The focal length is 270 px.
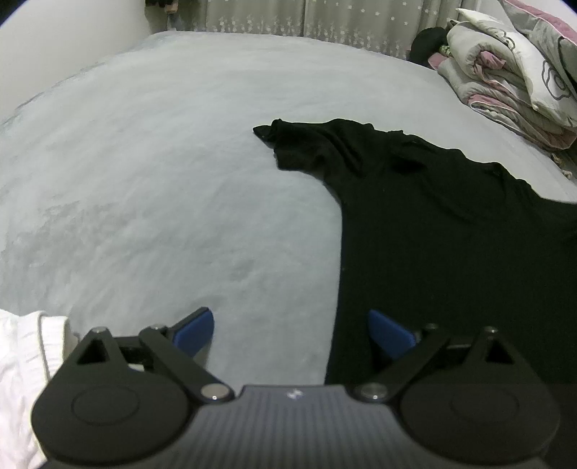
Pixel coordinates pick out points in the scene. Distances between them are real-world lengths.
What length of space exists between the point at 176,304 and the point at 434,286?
0.183m

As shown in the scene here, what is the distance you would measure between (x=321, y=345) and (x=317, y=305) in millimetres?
27

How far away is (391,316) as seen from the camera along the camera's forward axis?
0.548 ft

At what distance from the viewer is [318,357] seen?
14.7 cm

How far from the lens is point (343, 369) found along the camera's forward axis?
143mm

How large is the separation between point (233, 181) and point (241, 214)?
4.3 cm

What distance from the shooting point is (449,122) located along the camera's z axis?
0.451m

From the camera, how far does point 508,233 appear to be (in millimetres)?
240

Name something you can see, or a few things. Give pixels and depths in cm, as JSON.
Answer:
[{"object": "grey bed", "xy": [162, 162], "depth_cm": 24.3}, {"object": "black short-sleeved T-shirt", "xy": [451, 235], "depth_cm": 22.5}]

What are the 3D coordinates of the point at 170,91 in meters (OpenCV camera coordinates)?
(-0.221, -0.281, 0.384)

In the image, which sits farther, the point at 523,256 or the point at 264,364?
the point at 523,256

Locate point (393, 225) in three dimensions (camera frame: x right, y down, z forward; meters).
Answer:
(0.085, -0.020, 0.220)

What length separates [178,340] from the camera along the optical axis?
99 millimetres

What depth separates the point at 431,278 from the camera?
19.0 cm

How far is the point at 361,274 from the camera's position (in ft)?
0.607

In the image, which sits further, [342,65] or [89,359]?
[342,65]

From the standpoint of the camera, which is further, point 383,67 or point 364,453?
point 383,67

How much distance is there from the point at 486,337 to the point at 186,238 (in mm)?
191
